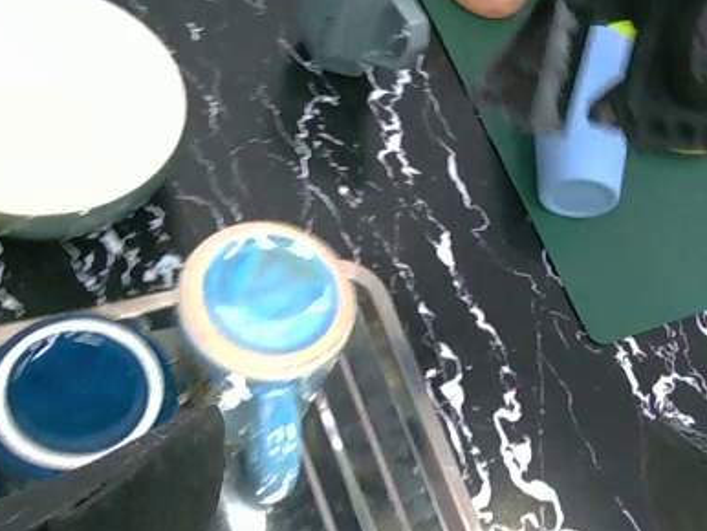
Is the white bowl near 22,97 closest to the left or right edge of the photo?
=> left
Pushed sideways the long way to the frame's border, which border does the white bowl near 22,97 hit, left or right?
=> right
